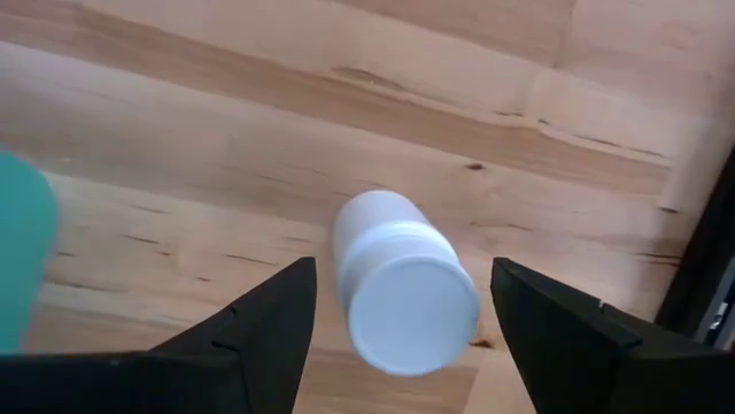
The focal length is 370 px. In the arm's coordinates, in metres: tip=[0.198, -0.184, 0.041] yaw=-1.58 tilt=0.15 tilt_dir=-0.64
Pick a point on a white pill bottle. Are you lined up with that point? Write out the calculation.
White pill bottle: at (401, 282)
Where the gripper would land: (409, 270)
Error right in the image ~ -0.005 m
Error up in the image ~ 0.004 m
Image right, in the arm's axes = (cos(yaw), sin(yaw)) = (cos(-1.58), sin(-1.58)) = (-0.009, -1.000)
Image up, in the arm's axes = (-sin(yaw), cos(yaw)) = (1.000, -0.009)
Move = error right * image right + error up * image up = -0.005 * (-0.009, -1.000) + 0.004 * (1.000, -0.009) = (0.004, 0.005) m
Target = tip + move = (0.198, -0.184) + (0.004, 0.005) = (0.202, -0.179) m
Distance to move = sqrt(0.004**2 + 0.005**2) = 0.006 m
Lined up (within 0.02 m)? 0.006 < 0.02, so yes
